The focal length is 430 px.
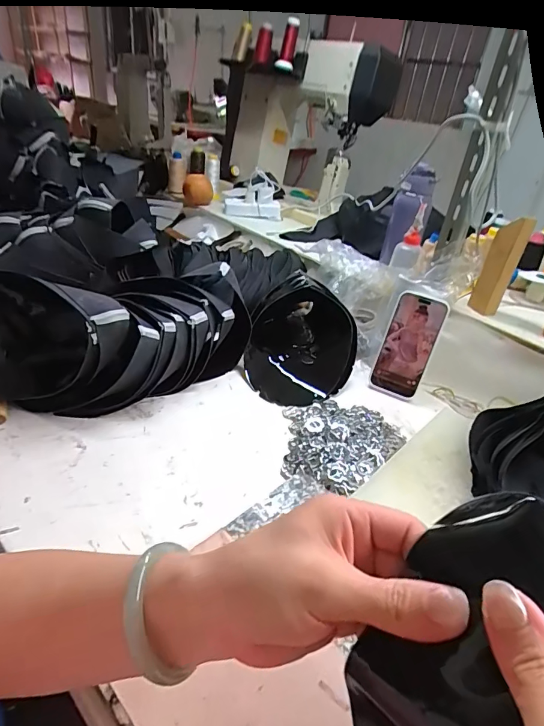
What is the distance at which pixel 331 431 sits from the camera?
1.980 feet

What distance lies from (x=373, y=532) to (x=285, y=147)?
59.73 inches

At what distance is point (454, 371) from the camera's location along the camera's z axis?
2.677 feet

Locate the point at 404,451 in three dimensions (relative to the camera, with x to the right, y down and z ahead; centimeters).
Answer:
(17.8, 11.9, 58.1)

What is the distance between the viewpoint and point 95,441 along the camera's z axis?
0.553m

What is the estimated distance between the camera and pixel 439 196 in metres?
0.934

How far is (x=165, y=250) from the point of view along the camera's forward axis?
761mm

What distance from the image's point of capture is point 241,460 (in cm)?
55.7

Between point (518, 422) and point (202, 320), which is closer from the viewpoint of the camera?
point (518, 422)

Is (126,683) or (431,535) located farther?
(126,683)

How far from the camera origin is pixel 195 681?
0.319 meters

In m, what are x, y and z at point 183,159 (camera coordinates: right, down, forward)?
(-0.274, -0.630, 1.342)

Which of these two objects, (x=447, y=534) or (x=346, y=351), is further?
(x=346, y=351)

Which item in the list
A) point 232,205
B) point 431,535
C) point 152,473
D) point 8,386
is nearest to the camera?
point 431,535

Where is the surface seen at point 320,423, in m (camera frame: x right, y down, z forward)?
(0.069, 0.087, 0.621)

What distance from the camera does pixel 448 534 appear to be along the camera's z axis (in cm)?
21.1

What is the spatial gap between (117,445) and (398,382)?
1.444 feet

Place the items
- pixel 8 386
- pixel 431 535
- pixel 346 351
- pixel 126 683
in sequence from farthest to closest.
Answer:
1. pixel 346 351
2. pixel 8 386
3. pixel 126 683
4. pixel 431 535

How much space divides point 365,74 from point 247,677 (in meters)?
1.312

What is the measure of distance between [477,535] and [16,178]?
1.187 m

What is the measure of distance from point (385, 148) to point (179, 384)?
1074 mm

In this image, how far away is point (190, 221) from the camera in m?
1.260

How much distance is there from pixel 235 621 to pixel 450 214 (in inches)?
27.85
